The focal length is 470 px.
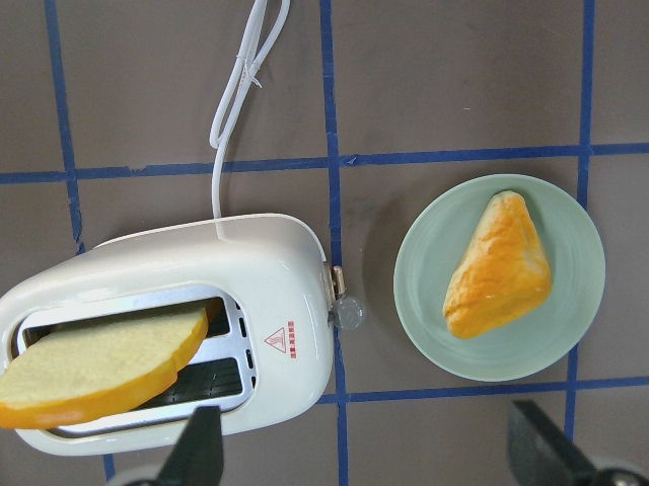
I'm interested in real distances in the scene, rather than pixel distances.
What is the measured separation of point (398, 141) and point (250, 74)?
0.15 meters

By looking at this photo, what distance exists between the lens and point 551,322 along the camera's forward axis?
462 millimetres

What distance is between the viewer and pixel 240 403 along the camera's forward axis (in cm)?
31.1

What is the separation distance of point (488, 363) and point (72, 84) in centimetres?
47.2

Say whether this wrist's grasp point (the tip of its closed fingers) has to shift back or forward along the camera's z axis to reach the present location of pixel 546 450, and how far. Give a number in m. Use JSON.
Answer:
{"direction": "back", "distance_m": 0.040}

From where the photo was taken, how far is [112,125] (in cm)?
43.0

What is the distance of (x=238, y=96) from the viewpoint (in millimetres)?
420

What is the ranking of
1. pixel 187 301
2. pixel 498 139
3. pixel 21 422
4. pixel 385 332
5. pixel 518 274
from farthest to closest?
pixel 385 332 > pixel 498 139 > pixel 518 274 > pixel 187 301 > pixel 21 422

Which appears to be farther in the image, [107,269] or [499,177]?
[499,177]

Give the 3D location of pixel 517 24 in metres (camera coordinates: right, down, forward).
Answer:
(0.169, -0.194, 0.422)

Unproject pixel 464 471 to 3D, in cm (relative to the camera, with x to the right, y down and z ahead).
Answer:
(14.4, 24.8, 50.1)

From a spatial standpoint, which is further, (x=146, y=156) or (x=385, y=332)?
(x=385, y=332)

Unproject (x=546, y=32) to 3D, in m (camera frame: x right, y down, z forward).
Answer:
(0.195, -0.188, 0.423)

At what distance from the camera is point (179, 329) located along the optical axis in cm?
28.8

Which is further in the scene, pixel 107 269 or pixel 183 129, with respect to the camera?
pixel 183 129

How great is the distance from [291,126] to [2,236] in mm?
297

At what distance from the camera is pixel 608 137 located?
44.1 cm

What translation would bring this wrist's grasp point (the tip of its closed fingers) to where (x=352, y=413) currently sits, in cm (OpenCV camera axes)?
(1.2, 12.0, 32.5)

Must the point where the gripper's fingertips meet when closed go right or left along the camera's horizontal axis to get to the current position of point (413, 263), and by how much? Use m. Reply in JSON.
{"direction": "right", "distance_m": 0.068}

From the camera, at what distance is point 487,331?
46.4 cm

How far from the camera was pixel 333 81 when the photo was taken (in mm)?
427

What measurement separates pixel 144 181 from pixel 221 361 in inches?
8.10

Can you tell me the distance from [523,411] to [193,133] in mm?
379

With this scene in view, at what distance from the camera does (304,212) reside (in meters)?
0.45

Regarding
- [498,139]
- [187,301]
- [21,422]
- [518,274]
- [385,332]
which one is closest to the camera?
[21,422]

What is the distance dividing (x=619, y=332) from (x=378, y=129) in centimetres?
32.1

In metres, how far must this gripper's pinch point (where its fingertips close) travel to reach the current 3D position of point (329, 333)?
0.16
